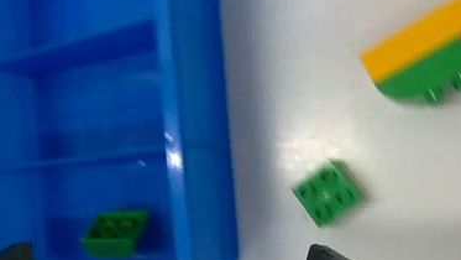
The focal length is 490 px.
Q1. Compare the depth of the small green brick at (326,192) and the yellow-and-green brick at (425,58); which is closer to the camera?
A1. yellow-and-green brick

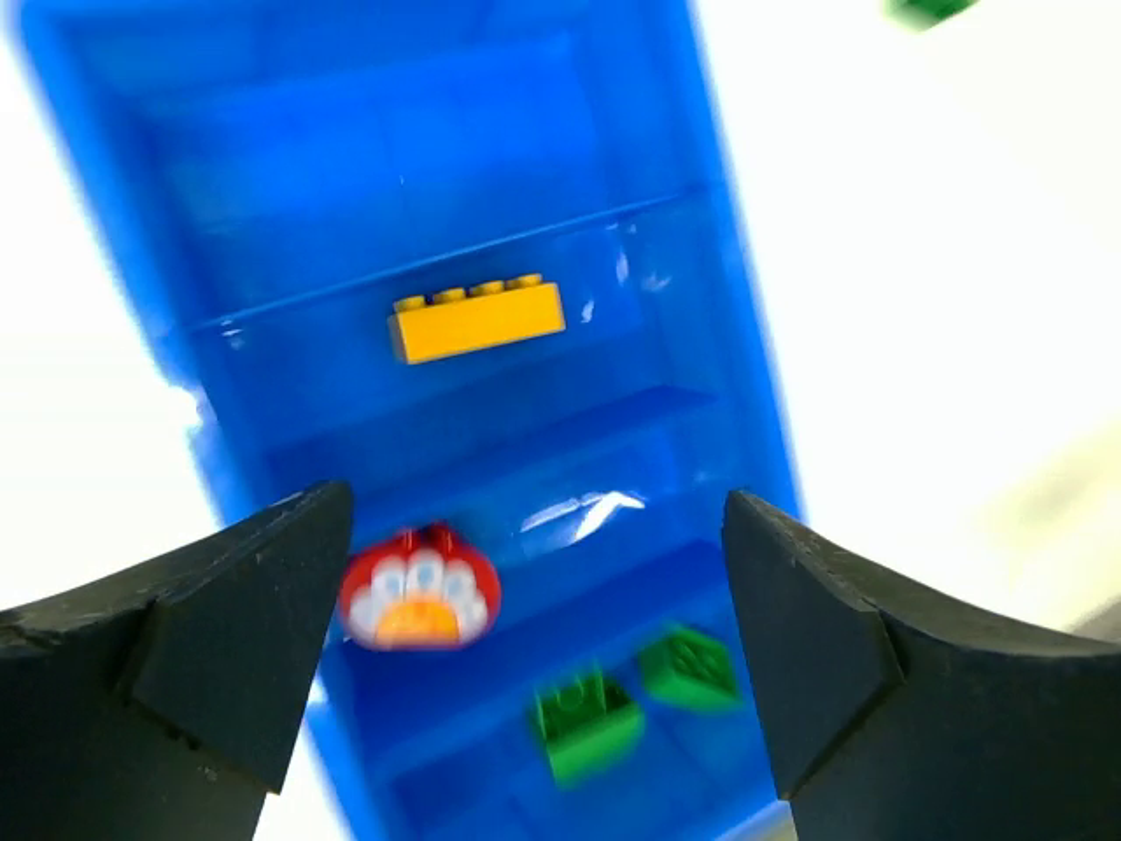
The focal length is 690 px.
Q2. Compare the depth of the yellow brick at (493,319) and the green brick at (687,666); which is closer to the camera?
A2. yellow brick

